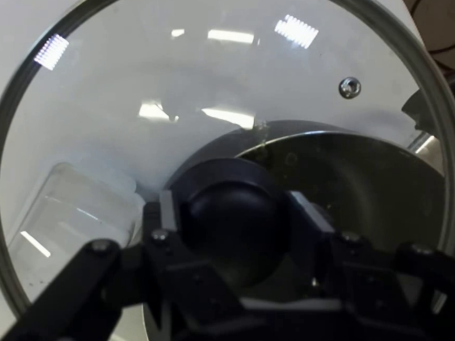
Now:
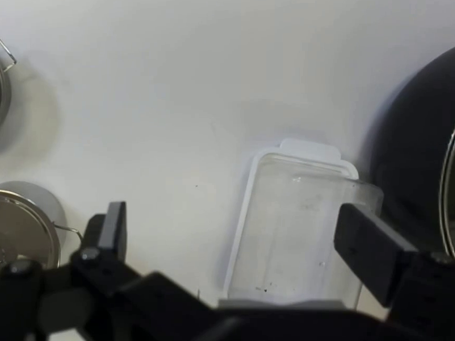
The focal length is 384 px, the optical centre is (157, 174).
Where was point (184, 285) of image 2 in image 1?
out of view
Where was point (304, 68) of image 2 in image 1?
[131, 93]
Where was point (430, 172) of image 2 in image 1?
hidden
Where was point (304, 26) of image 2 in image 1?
[142, 52]
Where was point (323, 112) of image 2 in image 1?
[137, 142]
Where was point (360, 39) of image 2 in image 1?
[193, 85]
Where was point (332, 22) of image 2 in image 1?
[171, 58]
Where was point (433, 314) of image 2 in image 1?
on the gripper
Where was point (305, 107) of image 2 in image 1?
[121, 131]
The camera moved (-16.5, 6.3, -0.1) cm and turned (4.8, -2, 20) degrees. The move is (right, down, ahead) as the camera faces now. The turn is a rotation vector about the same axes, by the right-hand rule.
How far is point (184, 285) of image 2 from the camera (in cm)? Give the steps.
In image 1: out of view, so can't triangulate
Depth ≈ 37.8 cm
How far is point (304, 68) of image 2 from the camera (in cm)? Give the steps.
In image 1: (131, 93)
Lens distortion: small
With the camera's turn undone = (131, 93) rotated by (-4.8, 2, -20) degrees = (124, 137)
Shift in x = 124 - 304 = -180 px
Pixels from centre = 124 - 157 = -33 px
Depth = (focal length * move right - pixels from centre * move ahead) / shift = (384 * (-16.5) - (-33) * (-0.1)) / (-180) = (-6336 - 3.3) / (-180) = -6339.3 / (-180) = 35.2 cm
